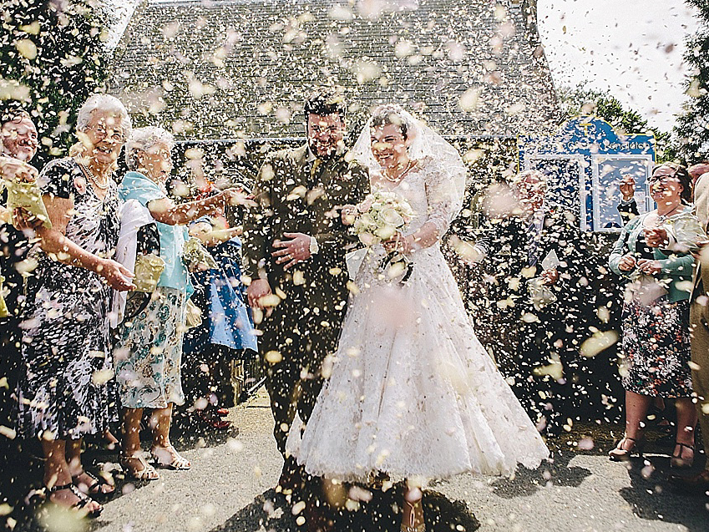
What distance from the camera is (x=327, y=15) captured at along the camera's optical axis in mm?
13210

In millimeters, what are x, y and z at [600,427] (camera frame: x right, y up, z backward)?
(1991, -1303, -4875)

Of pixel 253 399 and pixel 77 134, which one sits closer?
pixel 77 134

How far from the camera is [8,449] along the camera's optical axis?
11.4 feet

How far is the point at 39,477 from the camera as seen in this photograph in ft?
11.1

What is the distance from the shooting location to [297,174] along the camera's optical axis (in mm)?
3421

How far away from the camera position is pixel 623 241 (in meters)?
4.36

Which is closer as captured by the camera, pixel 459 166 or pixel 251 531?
pixel 251 531

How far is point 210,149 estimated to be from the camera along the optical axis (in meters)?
10.0

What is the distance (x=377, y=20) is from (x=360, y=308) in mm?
10837

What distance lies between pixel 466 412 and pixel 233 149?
814cm

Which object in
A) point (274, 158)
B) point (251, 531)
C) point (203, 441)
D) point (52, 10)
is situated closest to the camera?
point (251, 531)

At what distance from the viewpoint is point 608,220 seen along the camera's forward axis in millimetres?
10752

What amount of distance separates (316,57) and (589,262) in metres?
8.24

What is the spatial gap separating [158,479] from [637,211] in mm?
3982

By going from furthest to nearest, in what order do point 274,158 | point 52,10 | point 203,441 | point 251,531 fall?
point 52,10 > point 203,441 > point 274,158 > point 251,531

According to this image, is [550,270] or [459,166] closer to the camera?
[459,166]

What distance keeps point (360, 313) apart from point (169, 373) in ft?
4.37

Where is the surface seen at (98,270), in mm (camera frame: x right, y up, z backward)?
(-1291, -21, -3014)

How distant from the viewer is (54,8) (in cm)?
537

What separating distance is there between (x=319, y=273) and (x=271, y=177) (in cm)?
63

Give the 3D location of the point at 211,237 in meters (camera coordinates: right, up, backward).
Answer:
(-1.00, 0.20, -4.20)

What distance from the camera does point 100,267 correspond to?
3018mm
